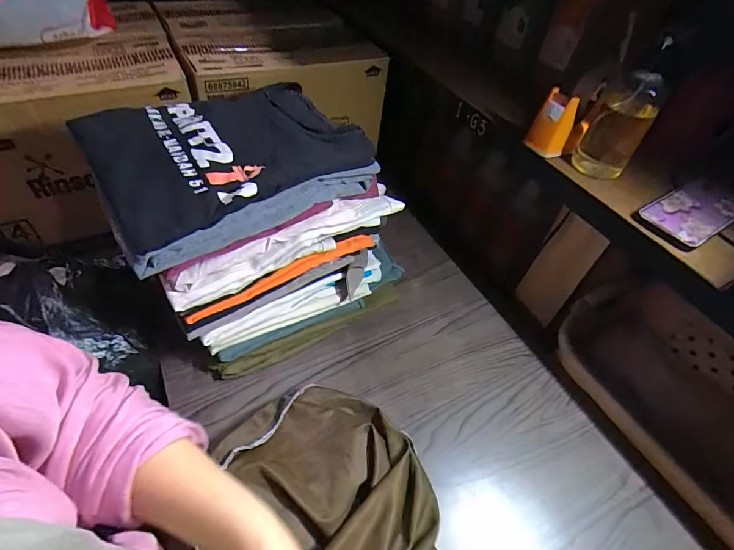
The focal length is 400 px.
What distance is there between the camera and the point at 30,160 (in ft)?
2.12

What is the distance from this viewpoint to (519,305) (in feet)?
3.08

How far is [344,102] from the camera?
36.08 inches

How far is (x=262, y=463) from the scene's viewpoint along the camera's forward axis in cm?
46.9

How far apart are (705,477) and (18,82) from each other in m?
1.28

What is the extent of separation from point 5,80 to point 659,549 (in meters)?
1.15

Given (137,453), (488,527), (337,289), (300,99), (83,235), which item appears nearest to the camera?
(137,453)

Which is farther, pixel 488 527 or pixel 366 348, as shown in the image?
pixel 366 348

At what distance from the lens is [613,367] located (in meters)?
0.79

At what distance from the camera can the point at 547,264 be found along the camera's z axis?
0.85 meters

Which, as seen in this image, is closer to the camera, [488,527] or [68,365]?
[68,365]

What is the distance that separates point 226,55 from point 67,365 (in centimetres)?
63.9

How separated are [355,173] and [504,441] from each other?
450 millimetres

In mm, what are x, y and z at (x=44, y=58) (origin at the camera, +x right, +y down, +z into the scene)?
(-550, -368, 662)

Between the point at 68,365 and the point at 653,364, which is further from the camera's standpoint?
the point at 653,364

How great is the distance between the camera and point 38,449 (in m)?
0.27

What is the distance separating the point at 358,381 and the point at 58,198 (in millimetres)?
627

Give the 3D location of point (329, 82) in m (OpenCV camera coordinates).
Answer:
(-0.079, -0.397, 0.819)

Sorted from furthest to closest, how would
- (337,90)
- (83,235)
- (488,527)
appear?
(337,90), (83,235), (488,527)

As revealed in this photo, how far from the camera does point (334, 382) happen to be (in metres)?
0.65

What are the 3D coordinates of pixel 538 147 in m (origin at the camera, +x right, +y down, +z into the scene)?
(0.269, -0.201, 0.636)

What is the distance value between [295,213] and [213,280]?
0.14 meters

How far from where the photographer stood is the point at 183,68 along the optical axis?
2.262 feet
